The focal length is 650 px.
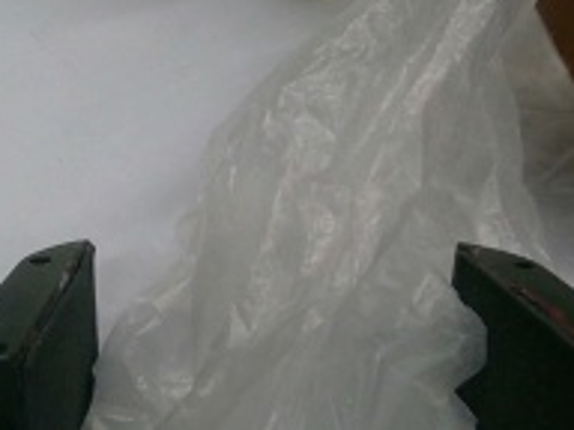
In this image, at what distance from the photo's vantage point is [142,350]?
0.298 feet

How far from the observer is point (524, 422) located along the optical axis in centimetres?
7.7

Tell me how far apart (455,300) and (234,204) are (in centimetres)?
3.7

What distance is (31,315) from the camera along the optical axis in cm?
6.8

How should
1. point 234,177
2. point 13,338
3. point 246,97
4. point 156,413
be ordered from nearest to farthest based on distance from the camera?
point 13,338 → point 156,413 → point 234,177 → point 246,97

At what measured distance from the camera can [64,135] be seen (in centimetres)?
12.8

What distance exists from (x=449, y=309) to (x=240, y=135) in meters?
0.050

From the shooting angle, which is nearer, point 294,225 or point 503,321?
point 503,321

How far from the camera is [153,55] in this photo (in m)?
0.145

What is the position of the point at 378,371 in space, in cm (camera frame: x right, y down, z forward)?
(1.2, 2.2, 9.1)

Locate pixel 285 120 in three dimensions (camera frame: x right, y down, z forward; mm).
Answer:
(-1, -17, 121)

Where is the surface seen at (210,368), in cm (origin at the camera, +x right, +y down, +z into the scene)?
(-1.1, 2.2, 8.9)

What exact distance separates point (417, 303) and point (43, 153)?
0.253 ft

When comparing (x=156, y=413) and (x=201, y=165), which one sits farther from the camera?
(x=201, y=165)

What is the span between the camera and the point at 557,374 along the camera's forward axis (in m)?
0.073

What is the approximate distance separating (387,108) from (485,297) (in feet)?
0.145

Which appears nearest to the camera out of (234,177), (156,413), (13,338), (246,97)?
(13,338)

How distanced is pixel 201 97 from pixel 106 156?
0.026m

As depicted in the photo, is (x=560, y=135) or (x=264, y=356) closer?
(x=264, y=356)

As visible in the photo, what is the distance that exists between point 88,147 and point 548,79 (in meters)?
0.094

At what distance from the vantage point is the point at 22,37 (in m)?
0.143

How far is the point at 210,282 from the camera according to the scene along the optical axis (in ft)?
0.322

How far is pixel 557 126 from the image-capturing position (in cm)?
13.0
